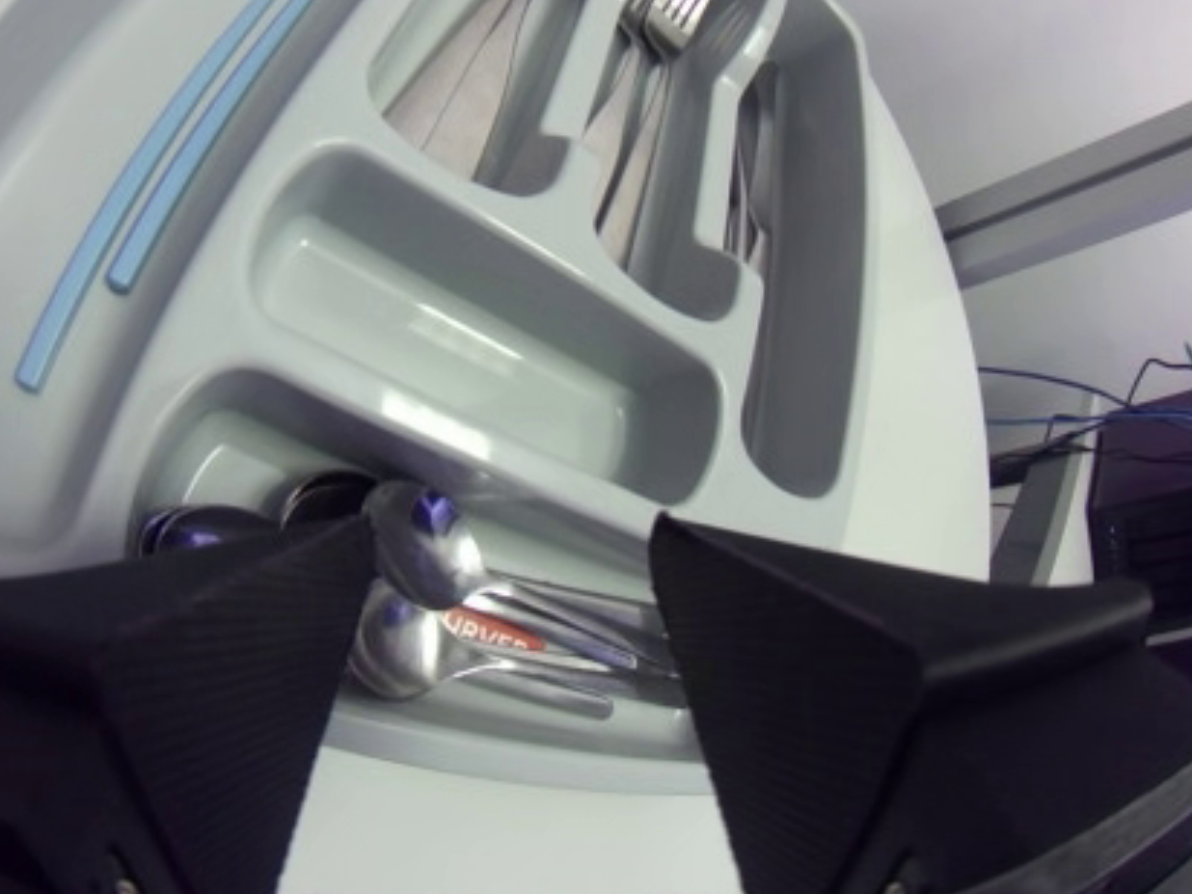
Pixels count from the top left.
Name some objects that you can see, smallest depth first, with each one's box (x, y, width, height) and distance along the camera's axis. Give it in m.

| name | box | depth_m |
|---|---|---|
| metal spoon | [347, 582, 266, 138] | 0.136 |
| metal spoon | [362, 480, 309, 194] | 0.145 |

